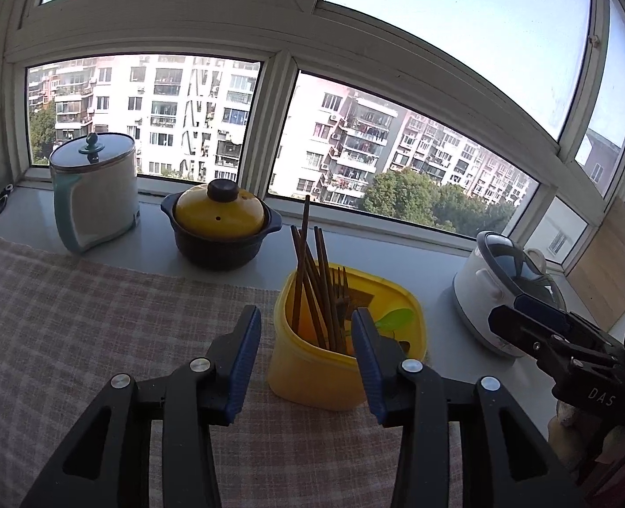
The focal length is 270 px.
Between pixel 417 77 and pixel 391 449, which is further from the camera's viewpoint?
pixel 417 77

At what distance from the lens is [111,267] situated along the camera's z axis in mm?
342

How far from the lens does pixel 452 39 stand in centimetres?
39.5

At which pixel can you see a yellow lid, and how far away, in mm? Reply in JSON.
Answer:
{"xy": [220, 227], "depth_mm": 366}

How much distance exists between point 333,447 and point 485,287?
35.4 cm

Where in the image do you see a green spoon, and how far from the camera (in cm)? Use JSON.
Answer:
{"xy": [394, 319], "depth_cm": 28.9}

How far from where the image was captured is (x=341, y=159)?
0.569 metres

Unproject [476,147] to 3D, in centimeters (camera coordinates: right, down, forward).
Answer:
(42.6, -27.0, 57.3)

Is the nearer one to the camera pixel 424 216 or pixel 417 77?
pixel 417 77

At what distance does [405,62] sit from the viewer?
1.240 ft

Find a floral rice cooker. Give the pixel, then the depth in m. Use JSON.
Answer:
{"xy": [506, 292], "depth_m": 0.374}

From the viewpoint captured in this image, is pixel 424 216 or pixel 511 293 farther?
pixel 424 216

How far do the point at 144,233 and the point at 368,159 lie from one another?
0.488m

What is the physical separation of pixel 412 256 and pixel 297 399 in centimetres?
47.3

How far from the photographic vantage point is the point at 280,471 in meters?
0.219

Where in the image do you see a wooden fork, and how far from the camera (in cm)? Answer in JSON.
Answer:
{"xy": [341, 288], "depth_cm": 29.5}

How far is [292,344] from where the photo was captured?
202mm

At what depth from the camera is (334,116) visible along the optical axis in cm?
50.1

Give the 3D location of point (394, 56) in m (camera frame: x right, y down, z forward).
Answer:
(0.148, -0.343, 0.371)

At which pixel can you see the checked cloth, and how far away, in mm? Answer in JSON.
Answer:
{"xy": [81, 319], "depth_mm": 260}

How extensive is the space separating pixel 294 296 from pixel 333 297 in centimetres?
4.4

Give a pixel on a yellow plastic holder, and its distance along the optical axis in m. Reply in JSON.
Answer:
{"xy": [321, 372], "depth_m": 0.215}

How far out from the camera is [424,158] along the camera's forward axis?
0.587 metres
